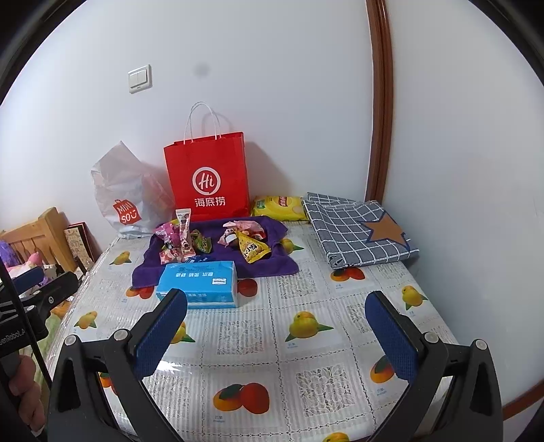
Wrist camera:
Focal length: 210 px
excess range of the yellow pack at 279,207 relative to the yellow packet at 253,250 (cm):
20
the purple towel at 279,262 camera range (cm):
46
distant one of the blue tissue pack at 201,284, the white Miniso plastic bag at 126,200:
white Miniso plastic bag
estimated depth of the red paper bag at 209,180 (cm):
56
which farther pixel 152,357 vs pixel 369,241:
pixel 369,241
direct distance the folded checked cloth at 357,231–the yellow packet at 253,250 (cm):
30
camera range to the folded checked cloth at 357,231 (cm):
57
